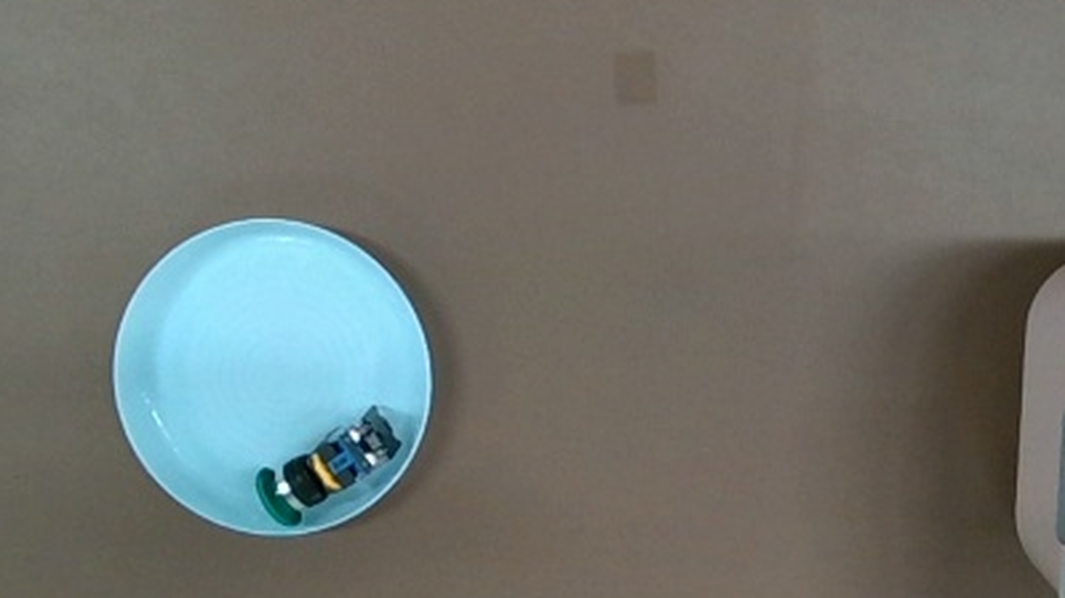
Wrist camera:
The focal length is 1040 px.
**Question:** Would taping a card over the right half of the image leave the plate at column 268, row 329 mostly uncovered?
A) no B) yes
**Answer:** B

**Question:** To move the plate at column 268, row 329 toward the frame edge it is already nearest, should the wrist yaw left or right?
A) left B) right
**Answer:** B

